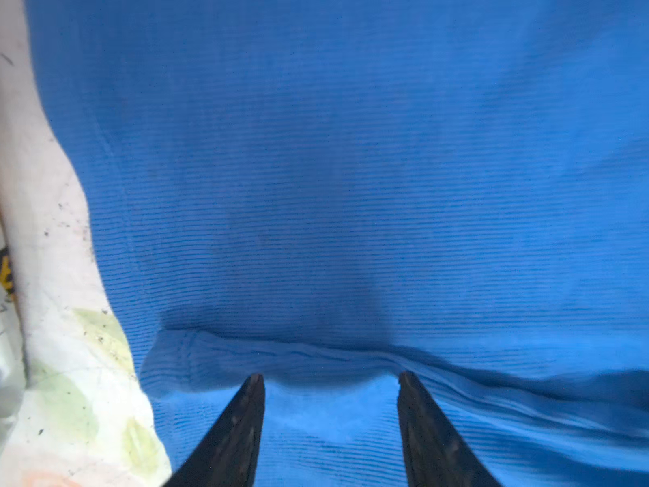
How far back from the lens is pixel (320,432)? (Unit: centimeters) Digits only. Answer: 11.7
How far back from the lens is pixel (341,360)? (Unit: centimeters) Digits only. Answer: 10.6
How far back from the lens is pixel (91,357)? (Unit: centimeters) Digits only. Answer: 12.8
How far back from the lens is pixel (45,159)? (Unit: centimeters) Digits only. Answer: 10.1
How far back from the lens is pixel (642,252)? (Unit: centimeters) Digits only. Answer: 8.1
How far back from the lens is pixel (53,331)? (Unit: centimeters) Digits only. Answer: 12.5
